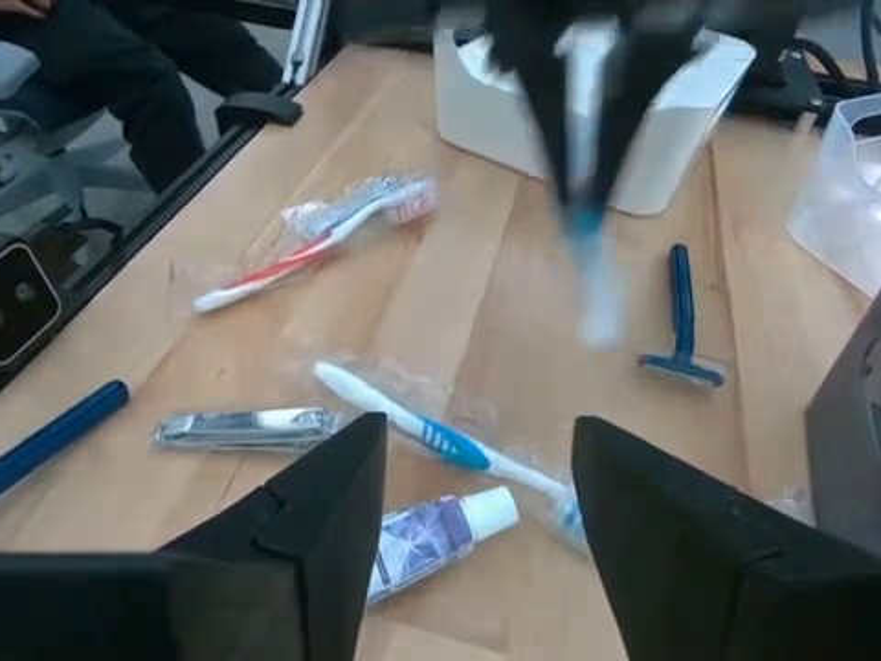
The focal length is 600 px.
The gripper must shift which way to line up with the small tube, left or right?
Answer:
left
Is 6 centimetres more than the distance from the fingertips to the blue-and-white toothbrush?
Answer:
no
Question for the scene: gripper goes 5 centimetres ahead in its facing direction — is the small tube still beyond it?
Answer:
yes
Would the jaws have to travel up or down in the wrist-cam image to be aimed directly at the small tube?
Answer:
down
